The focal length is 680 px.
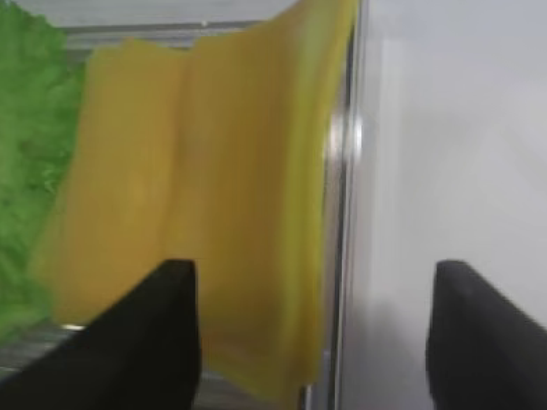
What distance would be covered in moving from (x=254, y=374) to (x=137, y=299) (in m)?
0.072

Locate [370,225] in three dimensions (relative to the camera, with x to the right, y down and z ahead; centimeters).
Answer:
(3.1, 0.6, 21.4)

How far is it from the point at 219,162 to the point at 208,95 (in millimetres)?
21

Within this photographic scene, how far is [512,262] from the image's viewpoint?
199mm

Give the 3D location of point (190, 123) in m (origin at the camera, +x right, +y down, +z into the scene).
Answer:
(-0.024, -0.024, 0.197)

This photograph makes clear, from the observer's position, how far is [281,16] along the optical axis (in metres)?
0.171

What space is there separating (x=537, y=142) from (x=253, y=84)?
0.088 metres

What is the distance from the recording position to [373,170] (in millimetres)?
215

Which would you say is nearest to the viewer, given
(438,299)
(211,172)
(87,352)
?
(87,352)

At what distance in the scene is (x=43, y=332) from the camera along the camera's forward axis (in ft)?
0.723

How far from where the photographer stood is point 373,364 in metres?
0.211

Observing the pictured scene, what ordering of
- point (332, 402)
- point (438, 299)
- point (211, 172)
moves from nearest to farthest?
point (438, 299), point (211, 172), point (332, 402)

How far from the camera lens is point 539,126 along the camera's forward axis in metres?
0.199

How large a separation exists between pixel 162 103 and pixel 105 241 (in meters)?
0.044

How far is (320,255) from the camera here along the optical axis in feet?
0.510

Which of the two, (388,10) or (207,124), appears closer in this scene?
(207,124)

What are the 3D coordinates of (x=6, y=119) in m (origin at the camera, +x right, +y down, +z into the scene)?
(-0.085, -0.028, 0.224)

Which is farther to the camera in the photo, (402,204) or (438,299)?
(402,204)

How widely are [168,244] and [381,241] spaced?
0.066 meters

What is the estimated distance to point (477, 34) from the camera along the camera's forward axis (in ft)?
0.679

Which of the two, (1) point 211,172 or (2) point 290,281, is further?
(1) point 211,172

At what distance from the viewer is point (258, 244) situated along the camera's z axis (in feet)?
0.541

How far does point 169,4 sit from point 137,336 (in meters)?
0.175
